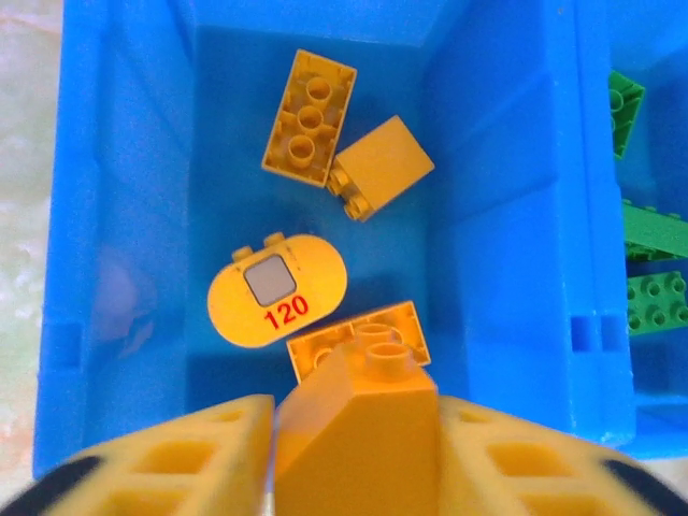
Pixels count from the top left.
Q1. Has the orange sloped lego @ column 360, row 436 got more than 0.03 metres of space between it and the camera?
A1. yep

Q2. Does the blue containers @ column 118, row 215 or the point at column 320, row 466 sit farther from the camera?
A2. The blue containers @ column 118, row 215.

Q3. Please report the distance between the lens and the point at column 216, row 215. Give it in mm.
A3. It's 217 millimetres away.

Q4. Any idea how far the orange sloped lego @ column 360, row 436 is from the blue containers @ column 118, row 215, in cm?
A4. Best guess: 9.5 centimetres.

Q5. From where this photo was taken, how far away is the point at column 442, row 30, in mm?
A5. 217 millimetres or so.

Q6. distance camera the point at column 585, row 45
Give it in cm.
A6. Looks like 13.6 centimetres.

